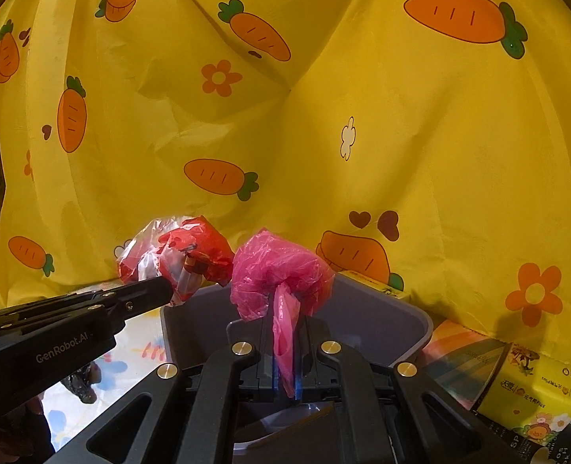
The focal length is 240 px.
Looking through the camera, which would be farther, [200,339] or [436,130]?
[200,339]

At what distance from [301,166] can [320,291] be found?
0.42m

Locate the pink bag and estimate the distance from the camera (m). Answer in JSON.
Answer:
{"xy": [282, 272], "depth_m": 0.117}

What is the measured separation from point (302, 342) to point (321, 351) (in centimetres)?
1.1

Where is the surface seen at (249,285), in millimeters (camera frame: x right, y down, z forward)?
(-19, 28, 124)

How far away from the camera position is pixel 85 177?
0.34 meters

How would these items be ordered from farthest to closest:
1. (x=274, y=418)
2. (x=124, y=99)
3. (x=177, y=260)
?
(x=124, y=99), (x=274, y=418), (x=177, y=260)

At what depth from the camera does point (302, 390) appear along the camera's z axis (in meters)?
0.06

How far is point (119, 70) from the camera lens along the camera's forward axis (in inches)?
14.63

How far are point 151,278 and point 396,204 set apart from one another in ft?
1.08

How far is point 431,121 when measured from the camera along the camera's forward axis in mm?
242

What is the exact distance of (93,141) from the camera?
1.144ft

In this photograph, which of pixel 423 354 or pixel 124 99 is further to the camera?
pixel 124 99

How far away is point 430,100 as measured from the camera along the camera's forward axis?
0.23 metres

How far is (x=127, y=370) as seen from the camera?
0.24 meters

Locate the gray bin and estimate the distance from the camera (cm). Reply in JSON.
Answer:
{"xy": [369, 319], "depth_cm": 27.2}

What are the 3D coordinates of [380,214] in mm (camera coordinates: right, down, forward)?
(149, -28, 363)

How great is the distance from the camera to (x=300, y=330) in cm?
9.2

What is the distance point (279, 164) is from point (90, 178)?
40.5 centimetres
